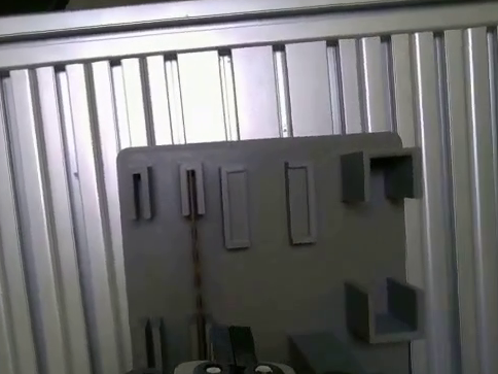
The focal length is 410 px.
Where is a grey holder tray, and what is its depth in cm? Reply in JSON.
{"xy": [300, 226], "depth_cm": 28.6}
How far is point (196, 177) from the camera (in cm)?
26.9
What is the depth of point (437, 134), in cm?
30.0
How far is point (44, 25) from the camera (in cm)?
28.2
